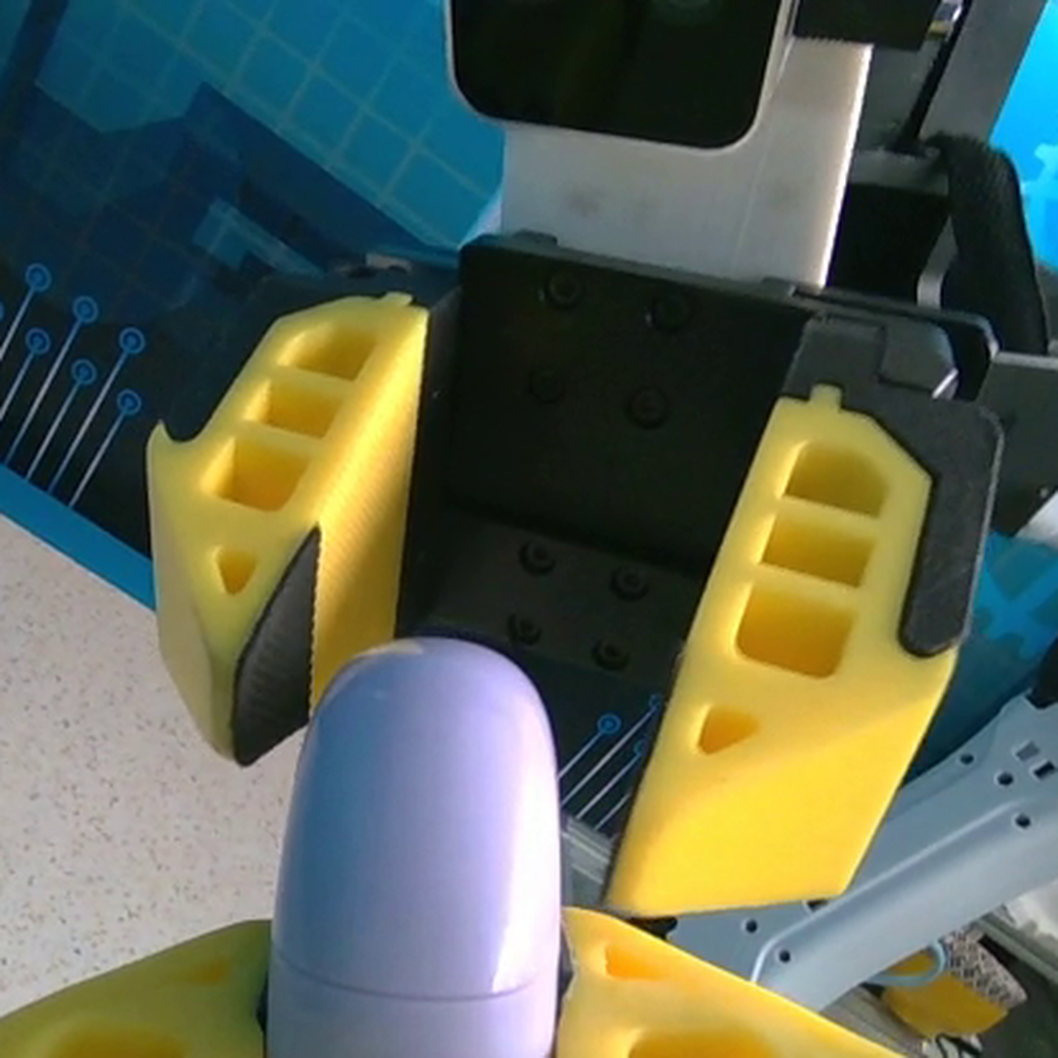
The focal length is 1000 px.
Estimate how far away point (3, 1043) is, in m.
0.066
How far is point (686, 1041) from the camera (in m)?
0.068
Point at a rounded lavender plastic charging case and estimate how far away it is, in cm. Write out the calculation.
Location: (417, 898)
Edges: (272, 932), (560, 932)
Span in pixels = 560 - 272 = 288 px
Physical span ≈ 1.9 cm
Depth = focal length × physical span / span in pixels = 1000 × 1.9 / 288 = 6.6 cm
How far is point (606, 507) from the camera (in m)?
0.163
